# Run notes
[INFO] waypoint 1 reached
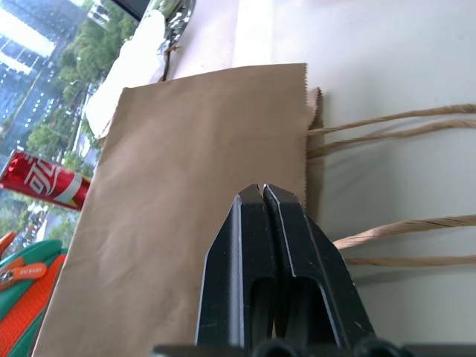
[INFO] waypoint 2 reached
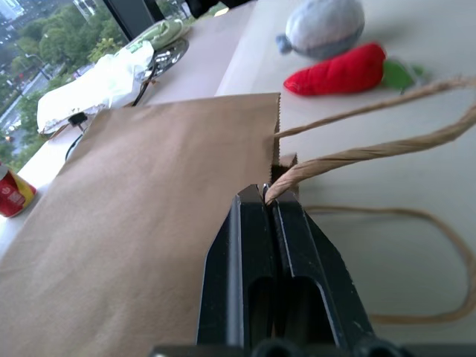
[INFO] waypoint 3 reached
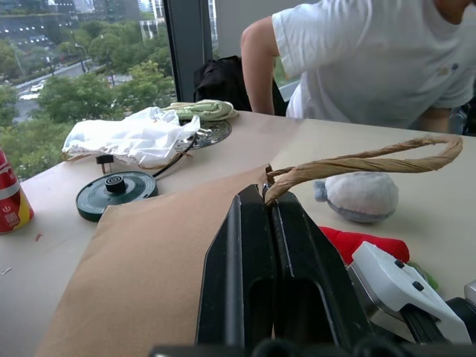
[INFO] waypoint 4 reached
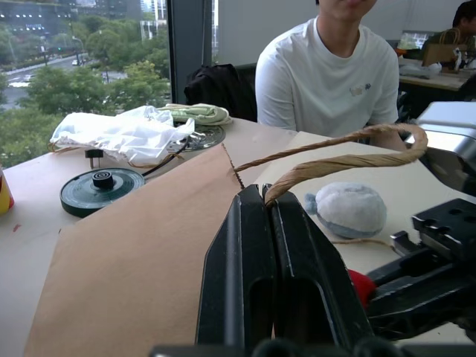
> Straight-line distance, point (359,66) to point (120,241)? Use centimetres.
88.0 cm
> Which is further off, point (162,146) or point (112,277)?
Point (162,146)
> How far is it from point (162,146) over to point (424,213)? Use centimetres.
44.5 cm
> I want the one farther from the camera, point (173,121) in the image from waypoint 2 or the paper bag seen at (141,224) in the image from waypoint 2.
Point (173,121) in the image from waypoint 2
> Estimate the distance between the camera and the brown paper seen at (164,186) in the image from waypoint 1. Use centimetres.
16.6 cm
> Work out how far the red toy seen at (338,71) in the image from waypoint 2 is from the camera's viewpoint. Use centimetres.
26.2 cm
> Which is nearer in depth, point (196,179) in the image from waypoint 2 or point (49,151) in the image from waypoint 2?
Point (196,179) in the image from waypoint 2
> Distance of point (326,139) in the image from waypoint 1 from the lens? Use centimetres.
19.1 cm
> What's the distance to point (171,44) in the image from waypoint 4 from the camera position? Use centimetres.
105.4 cm
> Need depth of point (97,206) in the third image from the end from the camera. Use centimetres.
15.7 cm
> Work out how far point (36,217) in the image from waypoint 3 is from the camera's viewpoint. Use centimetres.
42.0 cm
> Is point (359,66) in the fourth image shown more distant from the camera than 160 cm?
No
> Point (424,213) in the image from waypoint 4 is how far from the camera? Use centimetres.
16.4 cm
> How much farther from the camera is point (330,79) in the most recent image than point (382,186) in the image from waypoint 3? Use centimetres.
48.8 cm
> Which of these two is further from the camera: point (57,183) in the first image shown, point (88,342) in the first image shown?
Point (57,183) in the first image shown
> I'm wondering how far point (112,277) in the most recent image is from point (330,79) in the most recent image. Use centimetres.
84.6 cm
